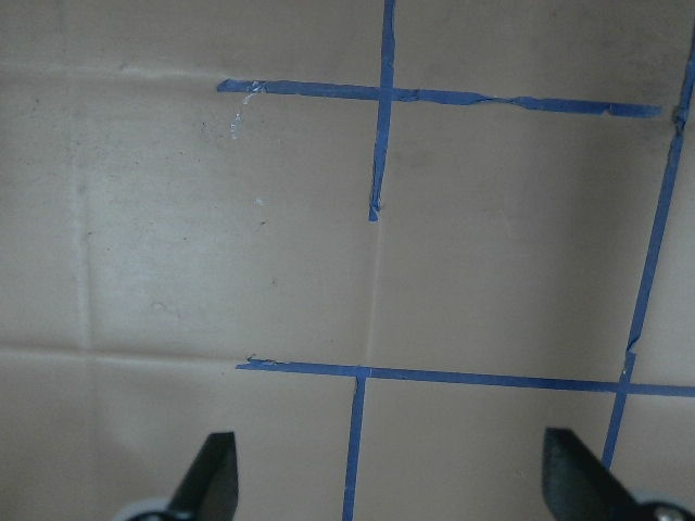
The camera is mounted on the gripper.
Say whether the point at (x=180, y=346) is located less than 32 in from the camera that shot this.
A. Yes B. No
A.
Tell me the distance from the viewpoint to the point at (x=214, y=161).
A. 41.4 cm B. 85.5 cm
A.
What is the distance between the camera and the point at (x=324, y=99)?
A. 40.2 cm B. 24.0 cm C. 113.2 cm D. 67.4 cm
A.
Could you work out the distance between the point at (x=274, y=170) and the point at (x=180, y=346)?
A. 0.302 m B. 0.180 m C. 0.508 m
B.
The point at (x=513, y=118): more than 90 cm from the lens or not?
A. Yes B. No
B.
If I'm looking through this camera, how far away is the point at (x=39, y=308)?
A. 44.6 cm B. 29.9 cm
A.
